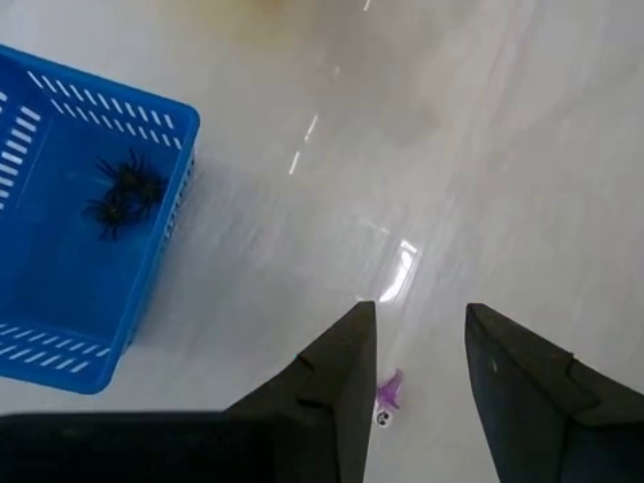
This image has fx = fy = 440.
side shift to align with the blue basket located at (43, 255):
Left 0.21 m
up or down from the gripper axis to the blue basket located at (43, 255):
Down
